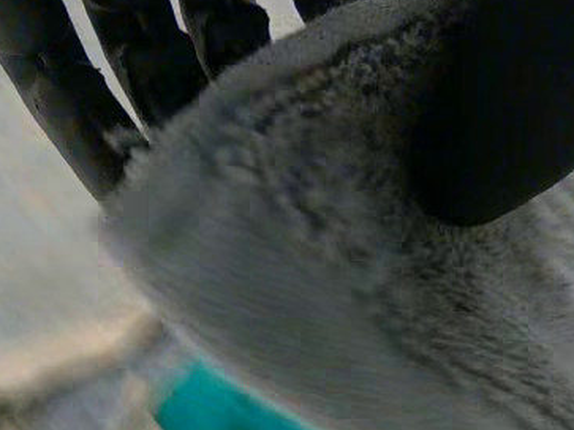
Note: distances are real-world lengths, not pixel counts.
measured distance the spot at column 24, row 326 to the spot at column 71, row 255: 83 mm.
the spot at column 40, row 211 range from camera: 579 mm.
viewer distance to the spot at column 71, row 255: 599 mm.
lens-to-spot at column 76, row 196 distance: 588 mm.
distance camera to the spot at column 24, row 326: 598 mm.
